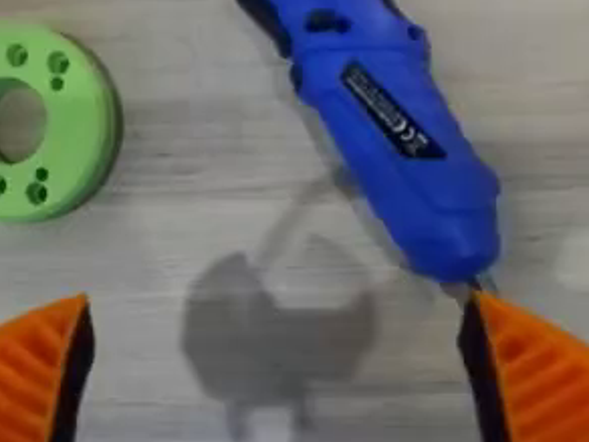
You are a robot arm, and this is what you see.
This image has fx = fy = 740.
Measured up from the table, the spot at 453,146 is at 4 cm.
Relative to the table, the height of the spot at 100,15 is 0 cm.
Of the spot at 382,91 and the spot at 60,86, the spot at 60,86 is lower.
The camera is 33 cm above the table.
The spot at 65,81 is 2 cm above the table.
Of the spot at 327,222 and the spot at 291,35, the spot at 291,35 is higher.
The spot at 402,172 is 5 cm above the table.
